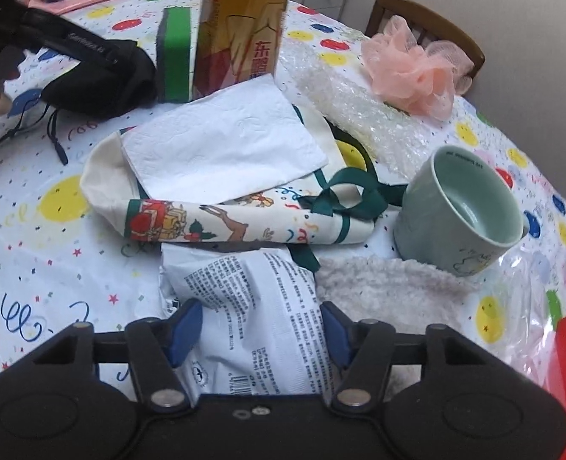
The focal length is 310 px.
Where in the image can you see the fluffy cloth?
(388, 292)

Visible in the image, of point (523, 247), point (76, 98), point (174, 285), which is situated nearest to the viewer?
point (174, 285)

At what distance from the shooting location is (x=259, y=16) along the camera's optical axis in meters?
0.186

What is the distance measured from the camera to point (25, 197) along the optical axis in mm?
182

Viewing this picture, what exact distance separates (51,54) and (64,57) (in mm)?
38

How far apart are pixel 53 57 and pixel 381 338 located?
1.553ft

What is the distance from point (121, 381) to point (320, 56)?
426mm

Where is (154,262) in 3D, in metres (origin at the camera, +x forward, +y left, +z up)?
(0.181, 0.078, -0.020)

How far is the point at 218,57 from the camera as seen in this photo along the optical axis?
21.0 centimetres

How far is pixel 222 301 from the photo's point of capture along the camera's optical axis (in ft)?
0.494

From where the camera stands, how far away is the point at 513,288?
234 millimetres

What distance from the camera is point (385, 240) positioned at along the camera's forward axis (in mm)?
230

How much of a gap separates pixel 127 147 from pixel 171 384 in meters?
0.168

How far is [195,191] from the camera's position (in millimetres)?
198

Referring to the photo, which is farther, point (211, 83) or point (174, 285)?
point (211, 83)

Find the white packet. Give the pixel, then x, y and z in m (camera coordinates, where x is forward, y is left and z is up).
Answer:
(252, 309), at (0.146, 0.014, -0.038)

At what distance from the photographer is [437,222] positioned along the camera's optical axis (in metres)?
0.177

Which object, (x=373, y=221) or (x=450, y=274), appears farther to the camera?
(x=373, y=221)

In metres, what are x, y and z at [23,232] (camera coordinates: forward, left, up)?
(0.167, 0.182, -0.001)
